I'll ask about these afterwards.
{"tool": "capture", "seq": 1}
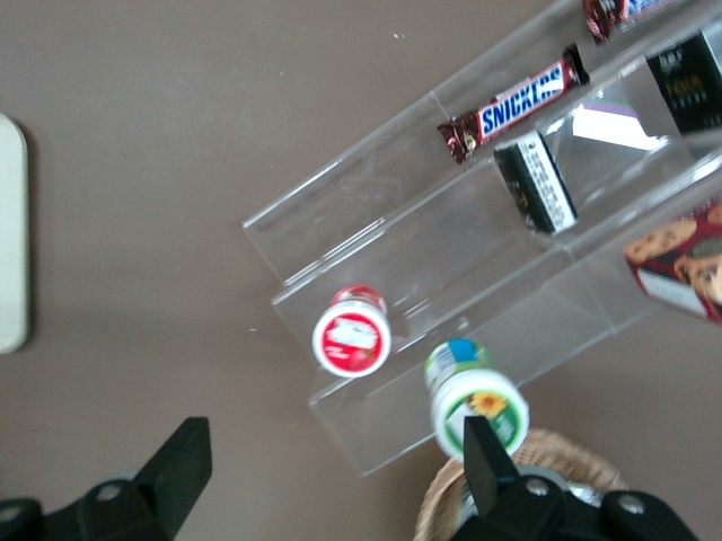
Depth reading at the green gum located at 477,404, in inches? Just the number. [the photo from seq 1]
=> 9.9
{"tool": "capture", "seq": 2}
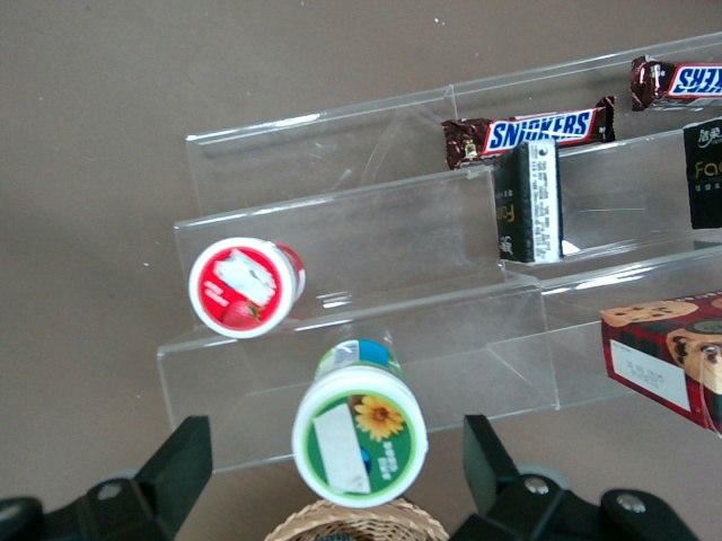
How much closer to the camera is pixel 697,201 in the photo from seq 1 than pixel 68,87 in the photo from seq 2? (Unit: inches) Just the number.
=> 3.4
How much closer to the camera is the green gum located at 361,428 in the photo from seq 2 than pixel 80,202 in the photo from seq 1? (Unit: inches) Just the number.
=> 12.0
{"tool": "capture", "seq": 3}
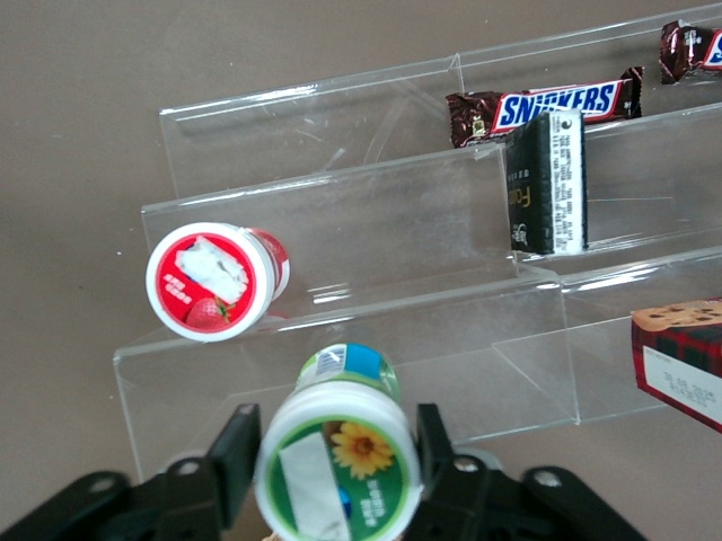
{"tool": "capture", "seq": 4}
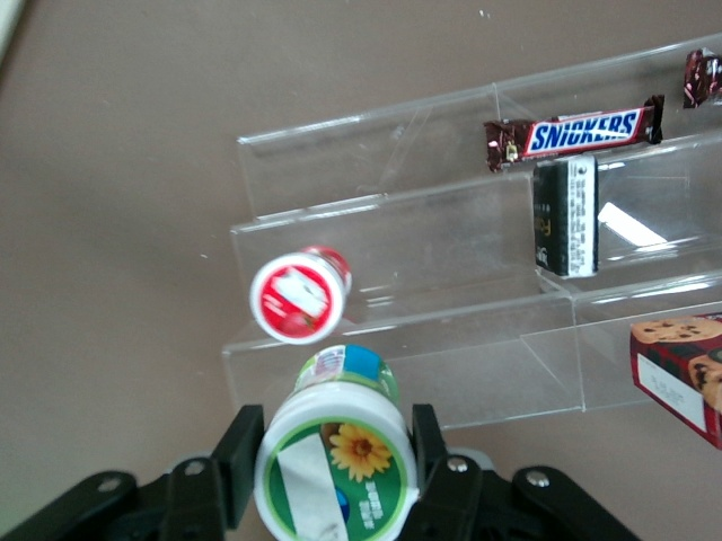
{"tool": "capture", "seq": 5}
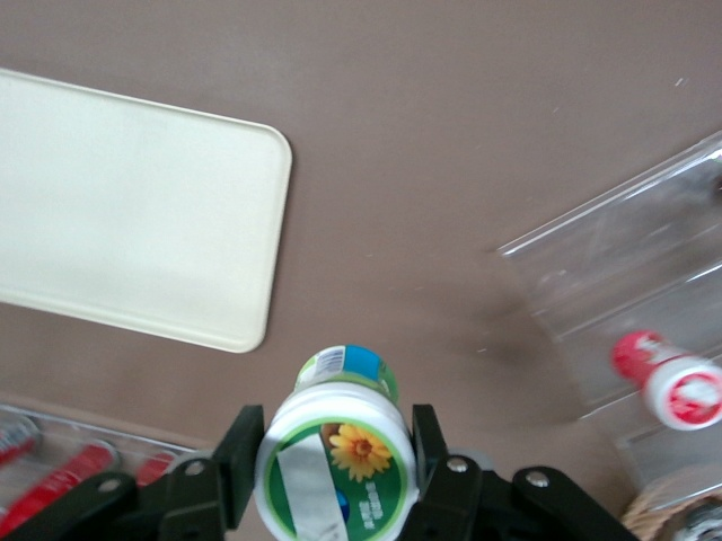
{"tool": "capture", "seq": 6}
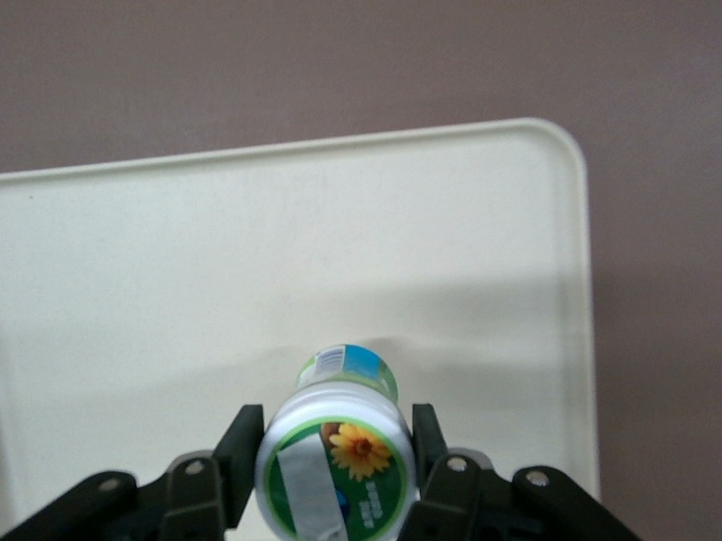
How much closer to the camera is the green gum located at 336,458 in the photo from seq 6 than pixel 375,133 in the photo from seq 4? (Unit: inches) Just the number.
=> 10.8
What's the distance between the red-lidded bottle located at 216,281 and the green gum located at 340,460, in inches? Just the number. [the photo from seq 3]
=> 3.9
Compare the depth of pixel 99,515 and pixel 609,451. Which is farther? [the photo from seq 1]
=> pixel 609,451
